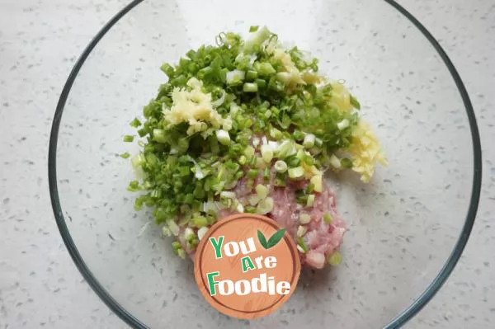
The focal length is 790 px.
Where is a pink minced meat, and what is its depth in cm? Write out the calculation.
Position in the image: (292, 211)
Edge pixels: (241, 180), (340, 244)
Size in pixels = √((340 − 241)² + (244 − 180)²) = 118 px
Physical size ≈ 6.2 cm
Depth = focal length × physical size / size in pixels = 790 × 6.2 / 118 = 41.5 cm
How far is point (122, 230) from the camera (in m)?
0.42
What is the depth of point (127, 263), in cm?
41.7
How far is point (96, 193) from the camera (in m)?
0.43
